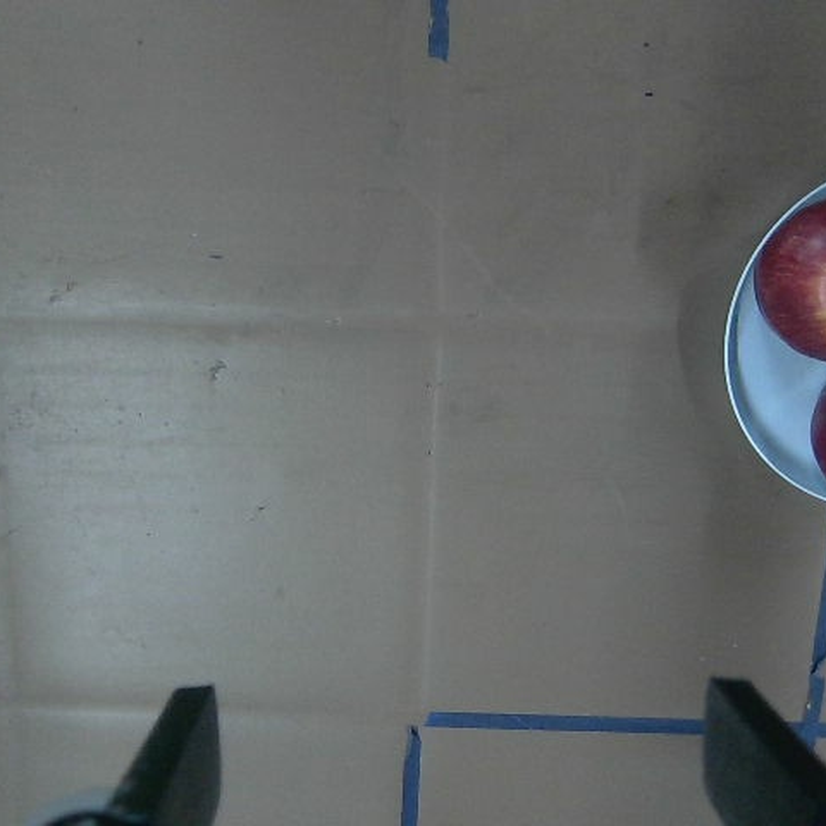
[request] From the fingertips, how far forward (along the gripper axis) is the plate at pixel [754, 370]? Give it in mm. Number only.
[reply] 274
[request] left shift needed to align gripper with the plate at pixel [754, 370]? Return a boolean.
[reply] false
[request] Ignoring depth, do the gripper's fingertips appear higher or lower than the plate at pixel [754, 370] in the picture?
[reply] lower
